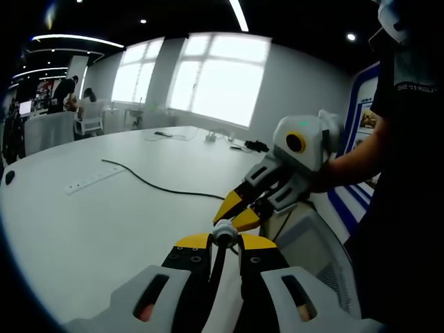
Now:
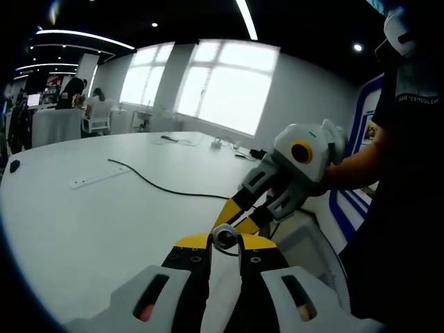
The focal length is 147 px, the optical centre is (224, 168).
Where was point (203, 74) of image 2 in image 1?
[194, 68]
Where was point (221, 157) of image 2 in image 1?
[216, 150]
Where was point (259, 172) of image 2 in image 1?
[261, 167]
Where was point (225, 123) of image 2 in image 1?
[218, 116]
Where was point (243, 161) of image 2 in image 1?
[239, 153]
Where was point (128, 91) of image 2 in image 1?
[119, 89]
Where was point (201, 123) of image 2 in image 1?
[194, 117]
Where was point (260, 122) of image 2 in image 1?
[254, 113]
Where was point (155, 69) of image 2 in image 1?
[145, 65]
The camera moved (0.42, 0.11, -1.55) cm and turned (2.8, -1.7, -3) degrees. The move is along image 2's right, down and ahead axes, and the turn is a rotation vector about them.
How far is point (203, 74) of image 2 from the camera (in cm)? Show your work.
Same point in image 1: (194, 68)
Lens distortion: too large to triangulate
Depth ≈ 249.9 cm
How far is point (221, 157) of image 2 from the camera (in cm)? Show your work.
Same point in image 1: (216, 150)
Lens distortion: small
Corrected for the turn = (216, 150) rotated by (-2.8, 1.7, 3) degrees = (221, 157)
Parallax in x = 221 - 221 = 0 px, too small to triangulate
Depth ≈ 125.1 cm
